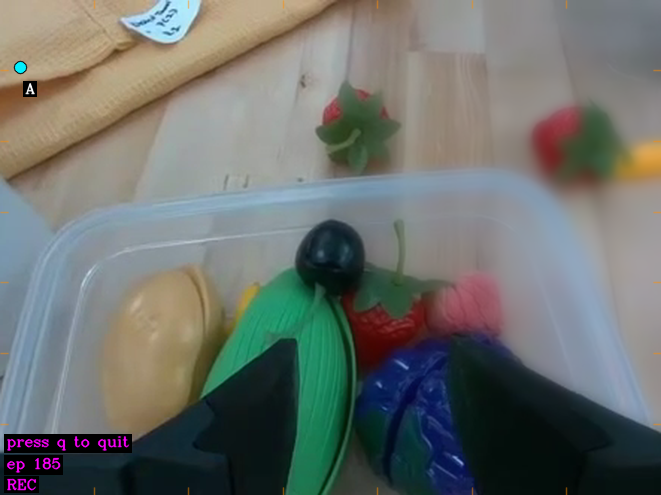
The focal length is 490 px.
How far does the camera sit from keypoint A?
26.3 cm

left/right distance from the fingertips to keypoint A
17.8 cm left

